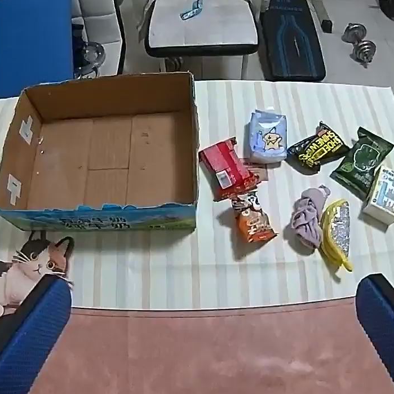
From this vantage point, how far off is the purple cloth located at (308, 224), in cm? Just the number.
55.2
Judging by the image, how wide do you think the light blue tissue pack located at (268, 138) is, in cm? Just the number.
7.6
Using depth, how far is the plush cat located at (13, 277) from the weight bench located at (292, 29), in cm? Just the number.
165.6
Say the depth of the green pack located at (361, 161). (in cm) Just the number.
62.9
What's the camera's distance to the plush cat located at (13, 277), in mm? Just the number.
525
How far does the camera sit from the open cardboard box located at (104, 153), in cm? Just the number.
63.6
